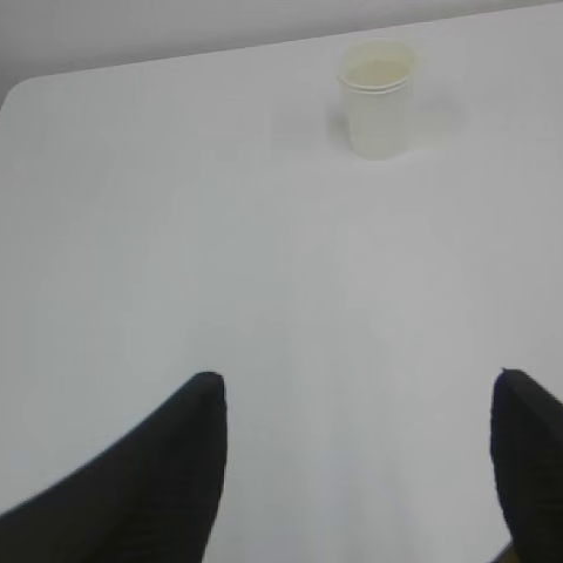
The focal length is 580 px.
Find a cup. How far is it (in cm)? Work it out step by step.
Pixel: (375, 73)
Edge pixels: (370, 159), (379, 39)
Size in the image = sqrt((379 - 370)**2 + (159 - 39)**2) = 120 px
True size ~ 10.4 cm
Depth = focal length * true size / size in the image = 580 * 10.4 / 120 = 50.3 cm
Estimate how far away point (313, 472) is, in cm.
34.8
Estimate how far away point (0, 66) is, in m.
0.68
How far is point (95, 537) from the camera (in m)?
0.07
